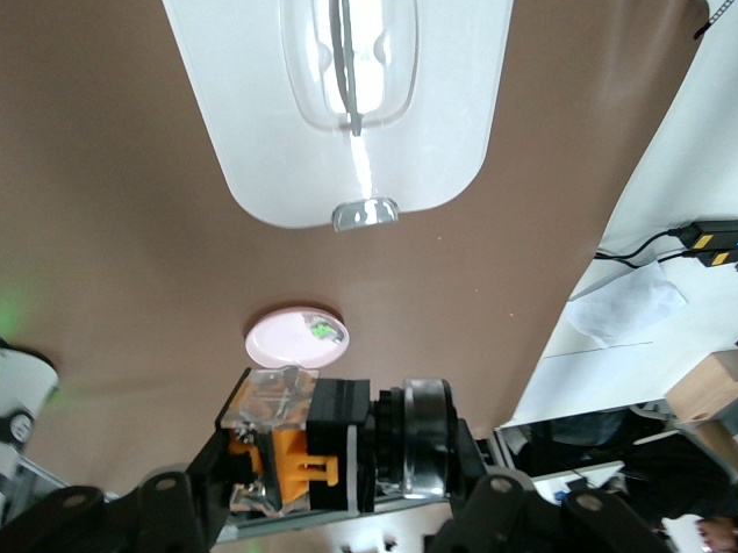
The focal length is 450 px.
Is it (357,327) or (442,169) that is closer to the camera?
(442,169)

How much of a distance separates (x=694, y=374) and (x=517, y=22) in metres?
1.22

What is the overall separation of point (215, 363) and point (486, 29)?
2.323ft

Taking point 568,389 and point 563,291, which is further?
point 568,389

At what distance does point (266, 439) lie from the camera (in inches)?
4.62

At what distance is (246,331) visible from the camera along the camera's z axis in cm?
77.9

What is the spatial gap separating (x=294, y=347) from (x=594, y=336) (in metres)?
0.66

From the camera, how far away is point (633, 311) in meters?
0.94

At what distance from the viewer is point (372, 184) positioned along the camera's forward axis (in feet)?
1.36

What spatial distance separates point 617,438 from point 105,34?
95.72 inches

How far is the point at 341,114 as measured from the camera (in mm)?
359

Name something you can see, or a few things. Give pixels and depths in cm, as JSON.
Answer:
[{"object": "pink plate", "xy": [282, 340], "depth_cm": 80.9}, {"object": "box", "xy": [265, 126], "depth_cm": 35.6}, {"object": "orange switch", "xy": [288, 458], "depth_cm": 11.8}]

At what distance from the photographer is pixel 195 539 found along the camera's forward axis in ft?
0.28

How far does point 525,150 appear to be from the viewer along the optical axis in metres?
0.59

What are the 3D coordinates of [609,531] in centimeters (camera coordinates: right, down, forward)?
(5.0, 5.3, 9.2)

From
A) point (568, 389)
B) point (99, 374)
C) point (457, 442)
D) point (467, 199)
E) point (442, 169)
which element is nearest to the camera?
point (457, 442)

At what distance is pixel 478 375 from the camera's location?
1034 millimetres

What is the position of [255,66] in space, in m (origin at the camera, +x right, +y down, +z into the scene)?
(-0.081, -0.150, 0.322)
